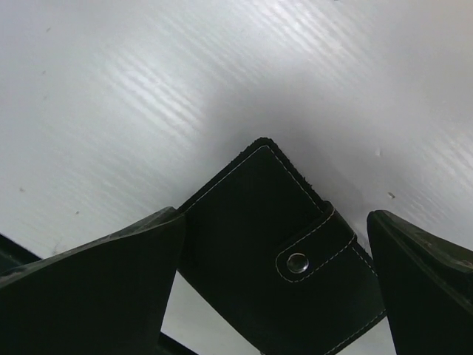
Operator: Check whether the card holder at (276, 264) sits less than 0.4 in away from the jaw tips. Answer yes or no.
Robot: No
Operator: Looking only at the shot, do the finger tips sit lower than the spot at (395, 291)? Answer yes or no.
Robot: No
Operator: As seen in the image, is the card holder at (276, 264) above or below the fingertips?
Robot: Below
